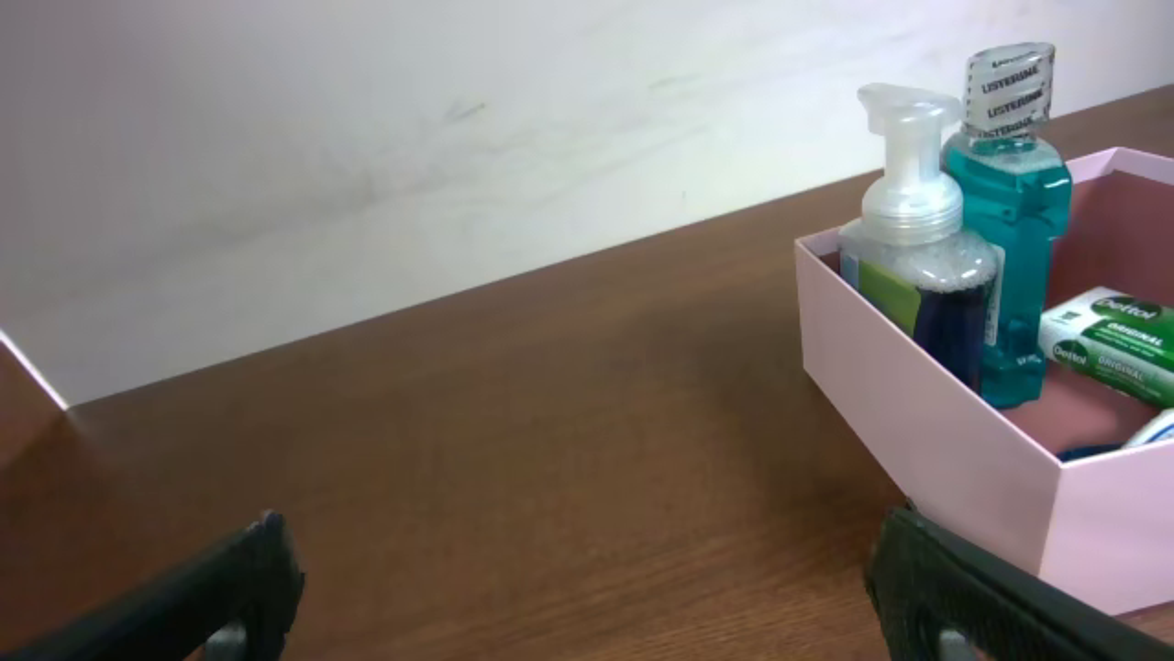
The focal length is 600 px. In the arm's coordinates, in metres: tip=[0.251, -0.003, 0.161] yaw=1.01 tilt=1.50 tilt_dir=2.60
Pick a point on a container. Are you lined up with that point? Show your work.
Container: pixel (918, 414)
Where the gripper would land, going straight down: below the image
Error right in the image ≈ 0.115 m
Error up in the image ≈ 0.134 m
Image right, in the arm's axes = (cos(yaw), sin(yaw)) = (cos(1.01), sin(1.01)) = (0.532, 0.847)
Image up, in the arm's axes = (-sin(yaw), cos(yaw)) = (-0.847, 0.532)
Move = error right × image right + error up × image up = 0.115 × (0.532, 0.847) + 0.134 × (-0.847, 0.532) = (-0.052, 0.169) m
New position = tip + move = (0.251, -0.003) + (-0.052, 0.169) = (0.199, 0.166) m
Length of the move = √((-0.052)² + 0.169²) = 0.177 m
Lined up (within 0.02 m)? 0.177 ≥ 0.02, so no
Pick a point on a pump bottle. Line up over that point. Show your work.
Pump bottle: pixel (918, 248)
Where the gripper would land, going straight down: below the image
Error right in the image ≈ 0.138 m
Error up in the image ≈ 0.187 m
Image right, in the arm's axes = (cos(yaw), sin(yaw)) = (cos(1.01), sin(1.01)) = (0.532, 0.847)
Image up, in the arm's axes = (-sin(yaw), cos(yaw)) = (-0.847, 0.532)
Move = error right × image right + error up × image up = 0.138 × (0.532, 0.847) + 0.187 × (-0.847, 0.532) = (-0.085, 0.216) m
New position = tip + move = (0.251, -0.003) + (-0.085, 0.216) = (0.166, 0.213) m
Length of the move = √((-0.085)² + 0.216²) = 0.232 m
Already lined up (within 0.02 m)? 0.232 ≥ 0.02, so no
